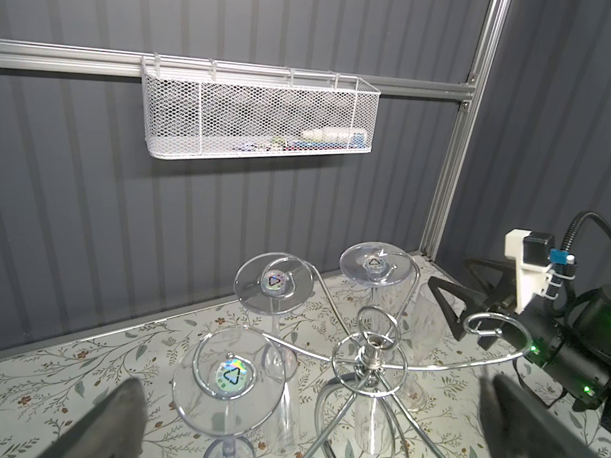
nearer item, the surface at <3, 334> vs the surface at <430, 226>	the surface at <3, 334>
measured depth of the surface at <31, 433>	20.5 in
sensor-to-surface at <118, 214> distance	24.6 in
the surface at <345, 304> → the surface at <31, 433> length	22.6 in
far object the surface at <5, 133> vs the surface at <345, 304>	the surface at <345, 304>
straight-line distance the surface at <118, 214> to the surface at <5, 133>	7.5 in
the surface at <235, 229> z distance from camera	29.6 in
